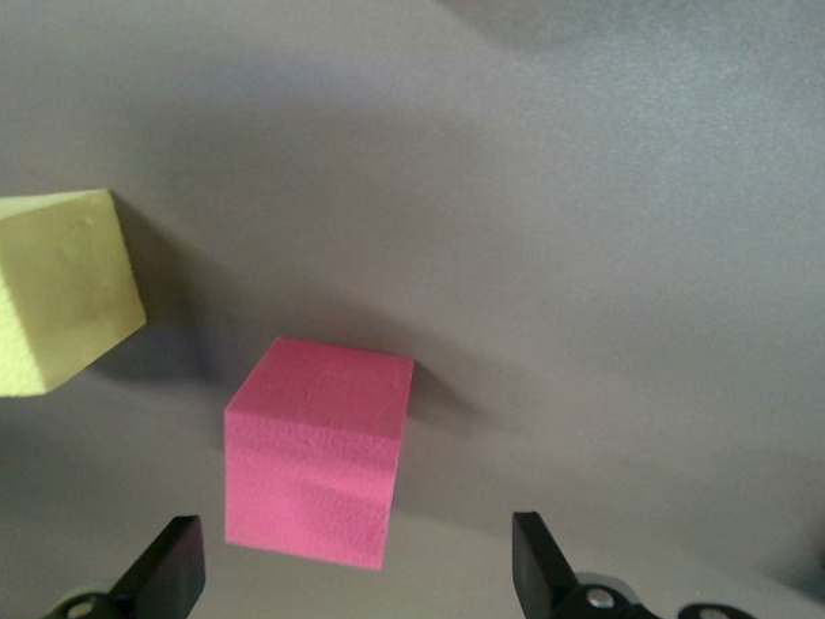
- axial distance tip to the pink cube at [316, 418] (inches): 0.7
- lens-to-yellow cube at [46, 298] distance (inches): 7.0
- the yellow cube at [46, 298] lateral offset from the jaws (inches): 4.2 to the left
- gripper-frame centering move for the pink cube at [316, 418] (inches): 0.6 to the left, 1.1 up
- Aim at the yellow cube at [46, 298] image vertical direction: up
